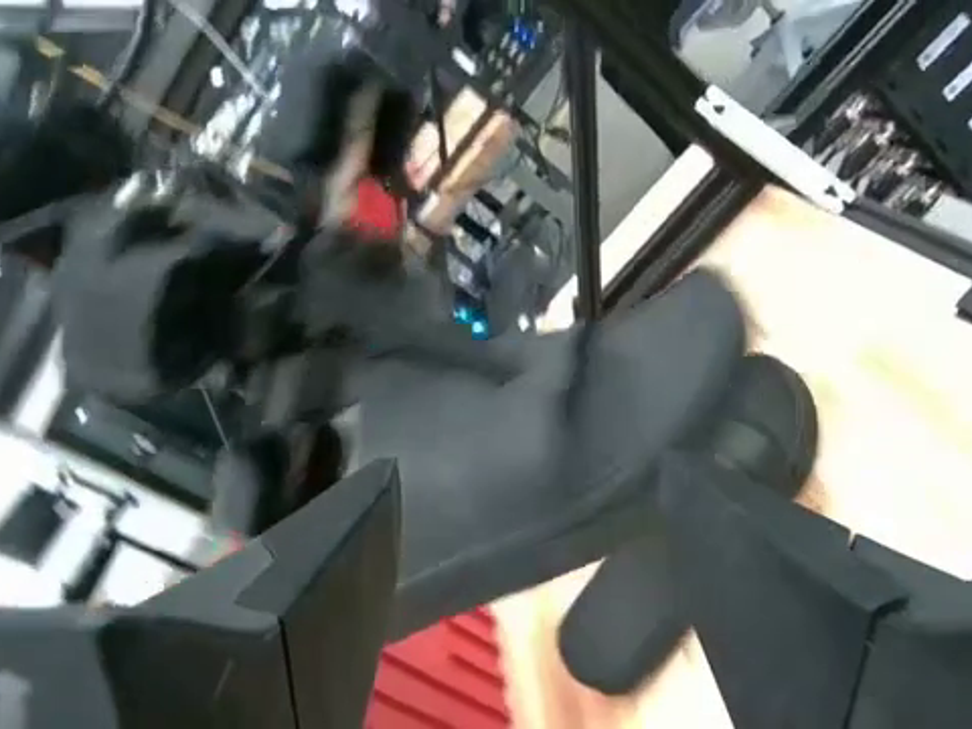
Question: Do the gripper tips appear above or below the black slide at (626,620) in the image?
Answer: above

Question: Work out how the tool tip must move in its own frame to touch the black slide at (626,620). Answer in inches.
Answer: right: 3.5 in / down: 9.8 in / forward: 10.0 in

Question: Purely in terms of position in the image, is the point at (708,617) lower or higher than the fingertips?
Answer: lower

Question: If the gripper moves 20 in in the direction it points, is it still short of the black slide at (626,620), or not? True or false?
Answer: false

